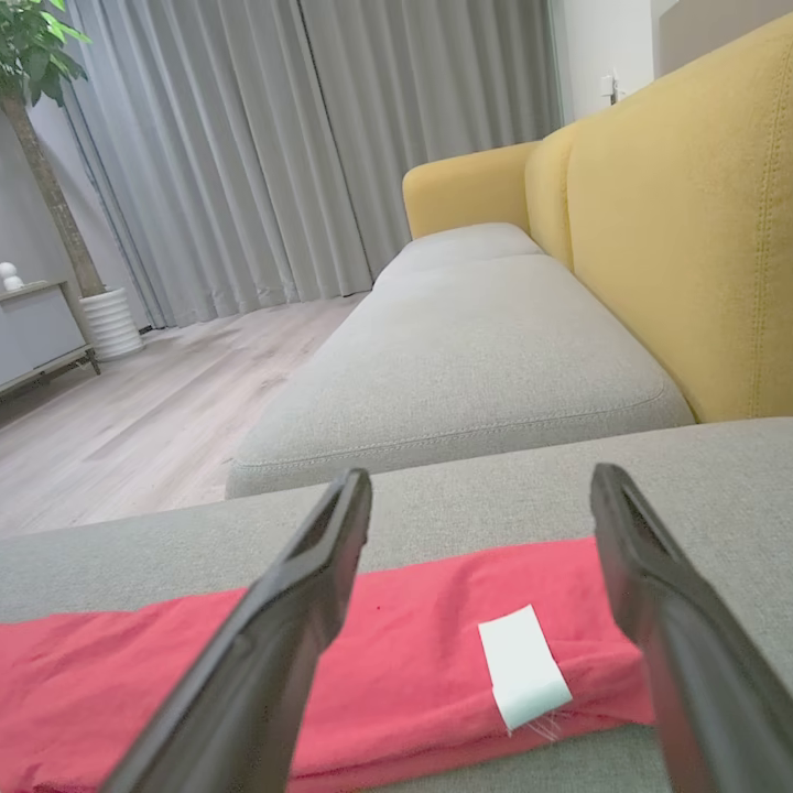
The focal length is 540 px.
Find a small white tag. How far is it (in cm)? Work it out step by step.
Position in the image: (529, 684)
Endpoints: (491, 679), (549, 653)
Size in the image = √((549 − 491)² + (679 − 653)²) = 64 px
Actual size ≈ 2.5 cm
Distance = focal length × actual size / size in the image = 540 × 2.5 / 64 = 21.1 cm
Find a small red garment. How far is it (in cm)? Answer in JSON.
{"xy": [34, 692], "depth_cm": 24.5}
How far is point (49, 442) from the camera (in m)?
1.916
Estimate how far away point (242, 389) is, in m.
2.058
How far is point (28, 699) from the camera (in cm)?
24.1
